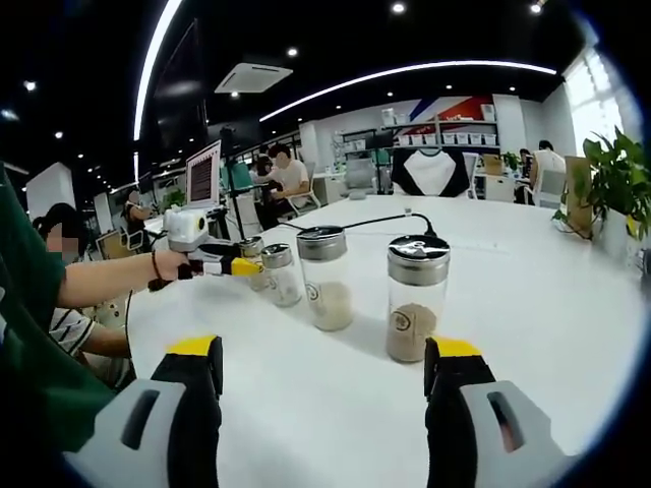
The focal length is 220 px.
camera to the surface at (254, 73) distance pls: 2.16 m.
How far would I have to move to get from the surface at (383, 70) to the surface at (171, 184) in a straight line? 5.69 m.
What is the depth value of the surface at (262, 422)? 0.14 m.
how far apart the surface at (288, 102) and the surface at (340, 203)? 4.26 m.
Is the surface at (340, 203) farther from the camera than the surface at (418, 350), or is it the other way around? The surface at (340, 203).
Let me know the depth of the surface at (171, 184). 4.64 m.
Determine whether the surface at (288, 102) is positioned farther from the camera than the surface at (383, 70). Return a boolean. True
